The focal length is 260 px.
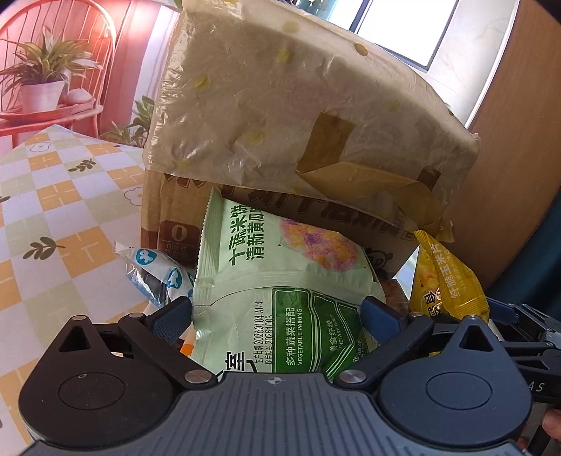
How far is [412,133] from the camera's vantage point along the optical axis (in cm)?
17.8

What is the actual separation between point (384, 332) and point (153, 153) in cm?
18.0

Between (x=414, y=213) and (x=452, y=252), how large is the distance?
48.9cm

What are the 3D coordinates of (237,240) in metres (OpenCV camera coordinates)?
(-0.023, 0.002, 0.154)

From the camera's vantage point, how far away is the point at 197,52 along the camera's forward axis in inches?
5.00

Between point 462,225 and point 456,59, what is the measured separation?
0.90 m

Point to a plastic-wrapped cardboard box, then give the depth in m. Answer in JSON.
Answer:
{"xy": [281, 105], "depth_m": 0.157}

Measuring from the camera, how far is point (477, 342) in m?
0.07

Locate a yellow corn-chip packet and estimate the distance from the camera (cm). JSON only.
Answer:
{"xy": [445, 281], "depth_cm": 16.8}

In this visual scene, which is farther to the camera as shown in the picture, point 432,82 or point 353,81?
point 432,82

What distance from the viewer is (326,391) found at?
54mm

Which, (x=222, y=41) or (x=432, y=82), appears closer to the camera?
(x=222, y=41)

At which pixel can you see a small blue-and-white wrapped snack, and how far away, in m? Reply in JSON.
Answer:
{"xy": [154, 270], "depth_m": 0.170}

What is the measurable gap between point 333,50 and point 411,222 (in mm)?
177

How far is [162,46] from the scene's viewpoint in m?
0.61

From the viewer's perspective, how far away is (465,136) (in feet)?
0.58

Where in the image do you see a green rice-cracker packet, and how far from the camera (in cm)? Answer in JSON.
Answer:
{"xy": [281, 281], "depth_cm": 12.8}

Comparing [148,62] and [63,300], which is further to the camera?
[148,62]

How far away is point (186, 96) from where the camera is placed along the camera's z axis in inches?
5.70

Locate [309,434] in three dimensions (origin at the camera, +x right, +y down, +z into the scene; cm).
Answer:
(0.7, 3.9, 4.1)

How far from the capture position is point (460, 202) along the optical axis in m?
0.54
